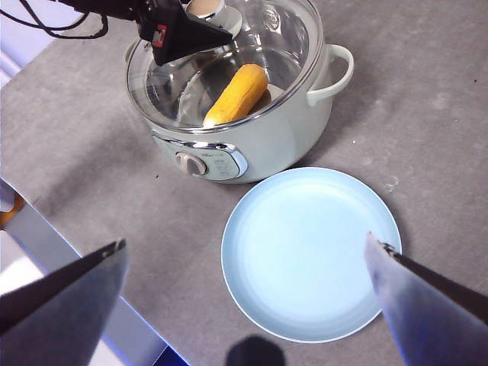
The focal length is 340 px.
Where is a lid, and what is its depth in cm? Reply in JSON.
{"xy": [278, 38], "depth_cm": 47.6}
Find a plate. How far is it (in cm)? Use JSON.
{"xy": [303, 272], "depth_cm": 39.0}
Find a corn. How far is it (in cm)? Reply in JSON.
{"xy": [248, 84], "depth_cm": 44.0}
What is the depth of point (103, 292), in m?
0.094
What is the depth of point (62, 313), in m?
0.077
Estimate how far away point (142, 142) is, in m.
0.556
